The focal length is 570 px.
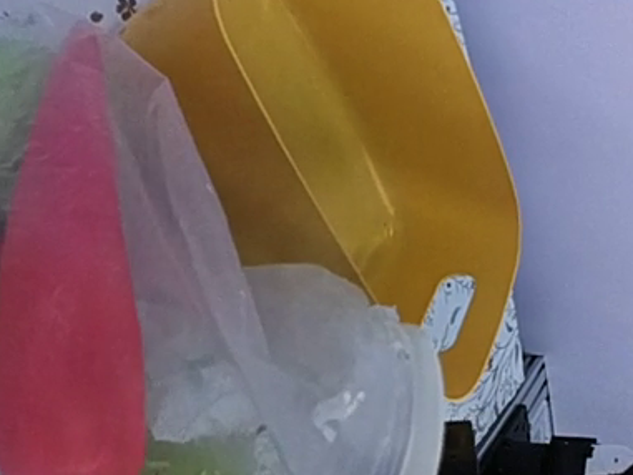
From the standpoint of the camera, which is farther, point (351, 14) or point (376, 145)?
point (376, 145)

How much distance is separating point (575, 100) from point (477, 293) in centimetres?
40.0

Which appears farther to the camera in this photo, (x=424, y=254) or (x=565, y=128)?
(x=565, y=128)

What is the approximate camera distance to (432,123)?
43.0 centimetres

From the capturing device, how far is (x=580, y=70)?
25.92 inches

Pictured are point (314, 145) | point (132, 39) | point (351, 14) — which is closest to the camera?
point (132, 39)

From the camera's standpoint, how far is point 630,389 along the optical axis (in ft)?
2.368

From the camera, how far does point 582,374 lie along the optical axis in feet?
2.513

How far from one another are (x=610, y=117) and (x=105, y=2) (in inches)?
24.12

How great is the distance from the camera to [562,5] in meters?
0.648

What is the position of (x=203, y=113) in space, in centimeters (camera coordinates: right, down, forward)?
(-4.9, -5.3, 23.9)

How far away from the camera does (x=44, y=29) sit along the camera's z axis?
26.6 cm

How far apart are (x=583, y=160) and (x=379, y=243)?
15.03 inches

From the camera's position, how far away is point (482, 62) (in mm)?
736

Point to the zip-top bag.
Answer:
(324, 369)

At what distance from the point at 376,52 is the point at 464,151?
0.343 feet

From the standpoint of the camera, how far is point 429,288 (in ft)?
1.453

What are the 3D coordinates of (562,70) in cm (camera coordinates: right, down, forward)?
(31.8, -22.3, 67.3)
